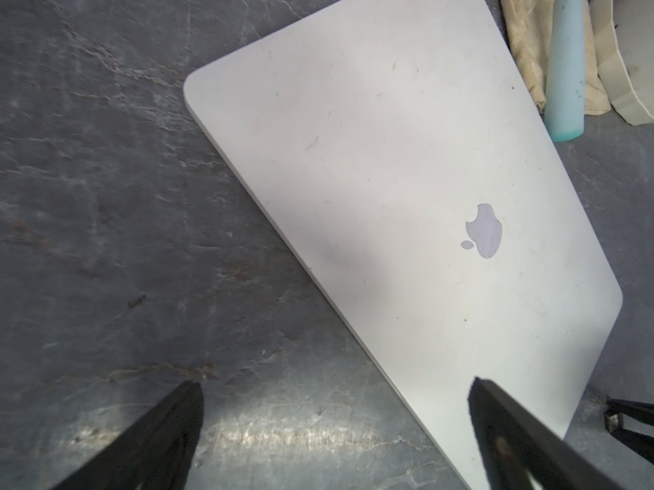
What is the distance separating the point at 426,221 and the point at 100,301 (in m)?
0.160

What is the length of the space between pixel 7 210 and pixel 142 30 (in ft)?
0.277

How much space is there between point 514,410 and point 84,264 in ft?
0.493

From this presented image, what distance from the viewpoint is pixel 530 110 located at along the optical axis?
0.678 ft

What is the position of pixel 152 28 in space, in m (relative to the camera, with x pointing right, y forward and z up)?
(-0.076, 0.120, 0.089)

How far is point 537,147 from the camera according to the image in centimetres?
20.6

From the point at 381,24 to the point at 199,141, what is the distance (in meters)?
0.123

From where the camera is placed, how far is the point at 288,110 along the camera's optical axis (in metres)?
0.130

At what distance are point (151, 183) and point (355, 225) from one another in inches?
3.70

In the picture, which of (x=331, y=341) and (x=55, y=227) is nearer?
(x=55, y=227)

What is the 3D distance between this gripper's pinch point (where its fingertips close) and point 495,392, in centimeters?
5.1

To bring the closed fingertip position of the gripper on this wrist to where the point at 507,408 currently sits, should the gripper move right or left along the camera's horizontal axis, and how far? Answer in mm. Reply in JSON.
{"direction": "right", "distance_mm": 47}

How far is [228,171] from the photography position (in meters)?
0.129

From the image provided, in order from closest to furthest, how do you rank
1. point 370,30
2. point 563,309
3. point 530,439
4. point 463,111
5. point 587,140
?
point 530,439
point 370,30
point 463,111
point 563,309
point 587,140

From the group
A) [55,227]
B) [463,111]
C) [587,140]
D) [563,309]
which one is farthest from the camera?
[587,140]

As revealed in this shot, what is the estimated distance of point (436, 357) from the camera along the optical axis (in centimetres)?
15.9

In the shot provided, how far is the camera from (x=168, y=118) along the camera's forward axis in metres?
0.121

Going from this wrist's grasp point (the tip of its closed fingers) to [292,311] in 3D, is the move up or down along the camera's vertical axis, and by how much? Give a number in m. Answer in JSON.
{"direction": "up", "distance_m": 0.018}

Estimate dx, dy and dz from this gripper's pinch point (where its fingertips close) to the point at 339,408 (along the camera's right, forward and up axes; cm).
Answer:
(0.5, 4.8, -3.0)

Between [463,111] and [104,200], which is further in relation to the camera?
[463,111]

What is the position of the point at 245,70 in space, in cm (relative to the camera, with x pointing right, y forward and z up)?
(-3.7, 12.3, 7.3)

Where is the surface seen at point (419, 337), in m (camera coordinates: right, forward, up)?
(0.052, 0.155, -0.049)

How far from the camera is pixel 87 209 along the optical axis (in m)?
0.108

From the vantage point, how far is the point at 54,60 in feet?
0.351

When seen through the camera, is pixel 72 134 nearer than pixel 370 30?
Yes

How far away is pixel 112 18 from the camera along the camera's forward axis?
0.377ft

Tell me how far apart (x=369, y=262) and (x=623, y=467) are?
0.325 m
